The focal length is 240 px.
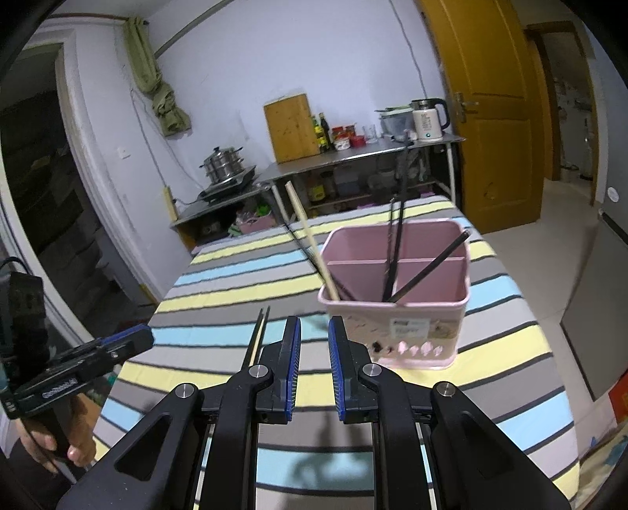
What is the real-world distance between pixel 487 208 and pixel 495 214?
0.10 meters

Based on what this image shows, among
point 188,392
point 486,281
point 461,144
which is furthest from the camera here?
point 461,144

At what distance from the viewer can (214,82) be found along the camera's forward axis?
1268 mm

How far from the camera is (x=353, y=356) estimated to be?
3.51 inches

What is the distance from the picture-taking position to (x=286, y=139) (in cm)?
147.1

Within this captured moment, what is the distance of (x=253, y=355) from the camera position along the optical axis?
13.35 inches

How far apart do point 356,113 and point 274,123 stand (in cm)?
55.8

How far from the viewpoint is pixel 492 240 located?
132.4 cm

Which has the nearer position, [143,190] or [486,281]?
[486,281]

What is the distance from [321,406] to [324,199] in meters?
1.49

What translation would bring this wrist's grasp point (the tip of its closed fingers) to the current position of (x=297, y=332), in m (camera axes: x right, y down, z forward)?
(-0.008, -0.005, -0.022)

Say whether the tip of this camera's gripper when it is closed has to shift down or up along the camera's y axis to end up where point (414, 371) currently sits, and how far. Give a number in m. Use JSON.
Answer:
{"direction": "down", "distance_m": 0.091}

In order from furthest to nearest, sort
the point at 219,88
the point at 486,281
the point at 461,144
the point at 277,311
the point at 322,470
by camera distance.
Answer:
the point at 219,88
the point at 461,144
the point at 277,311
the point at 486,281
the point at 322,470

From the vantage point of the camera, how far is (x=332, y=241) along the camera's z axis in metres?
0.28

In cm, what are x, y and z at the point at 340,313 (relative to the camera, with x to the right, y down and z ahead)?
(2.8, 5.0, 23.6)

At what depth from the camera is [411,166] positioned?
1412 mm

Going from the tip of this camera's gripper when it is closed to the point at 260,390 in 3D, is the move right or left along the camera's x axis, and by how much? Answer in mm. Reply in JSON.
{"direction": "left", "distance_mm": 18}

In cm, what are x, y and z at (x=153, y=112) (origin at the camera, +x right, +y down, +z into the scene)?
(-114.4, -108.9, 121.1)

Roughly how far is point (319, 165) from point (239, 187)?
474 millimetres

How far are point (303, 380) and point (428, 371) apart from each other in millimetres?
155

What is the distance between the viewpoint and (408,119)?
1.17m

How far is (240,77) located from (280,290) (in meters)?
1.62

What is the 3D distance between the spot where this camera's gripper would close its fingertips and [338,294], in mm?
128

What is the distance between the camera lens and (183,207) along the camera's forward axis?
1518 millimetres

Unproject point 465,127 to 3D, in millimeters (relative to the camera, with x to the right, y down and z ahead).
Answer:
(889, -782, 1025)

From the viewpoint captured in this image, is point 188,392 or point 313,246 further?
point 313,246

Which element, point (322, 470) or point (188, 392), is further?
point (322, 470)
